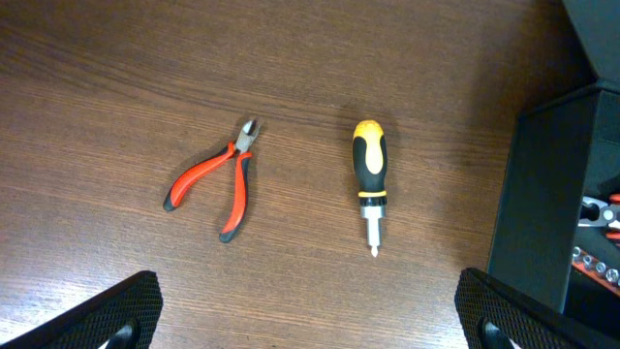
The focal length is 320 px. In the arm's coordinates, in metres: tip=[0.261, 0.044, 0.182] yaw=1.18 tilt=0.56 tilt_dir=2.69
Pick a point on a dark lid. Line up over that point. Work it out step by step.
Dark lid: at (604, 53)
Where the gripper would land: (300, 234)
Gap right in the image ≈ 0.223 m
Gap up in the image ≈ 0.142 m
Image right, in the arm's axes = (cos(yaw), sin(yaw)) = (cos(1.18), sin(1.18)) = (0.381, 0.925)
Image up, in the arm's axes = (-sin(yaw), cos(yaw)) = (-0.925, 0.381)
Move = gap right × image right + gap up × image up = 0.223 × (0.381, 0.925) + 0.142 × (-0.925, 0.381) = (-0.046, 0.260) m
Goal = tip + move = (0.261, 0.044) + (-0.046, 0.260) = (0.215, 0.304) m
Length of the move = √((-0.046)² + 0.260²) = 0.264 m
Lined up already (within 0.02 m)? 0.264 ≥ 0.02, so no
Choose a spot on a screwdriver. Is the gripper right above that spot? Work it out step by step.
Screwdriver: at (369, 139)
Where the gripper would land: (300, 234)
Gap right in the image ≈ 0.057 m
Gap up in the image ≈ 0.083 m
Image right, in the arm's axes = (cos(yaw), sin(yaw)) = (cos(1.18), sin(1.18)) = (0.381, 0.925)
Image up, in the arm's axes = (-sin(yaw), cos(yaw)) = (-0.925, 0.381)
Move = gap right × image right + gap up × image up = 0.057 × (0.381, 0.925) + 0.083 × (-0.925, 0.381) = (-0.055, 0.084) m
Goal = tip + move = (0.261, 0.044) + (-0.055, 0.084) = (0.206, 0.128) m
Length of the move = √((-0.055)² + 0.084²) = 0.100 m
Lined up (within 0.02 m)? 0.100 ≥ 0.02, so no
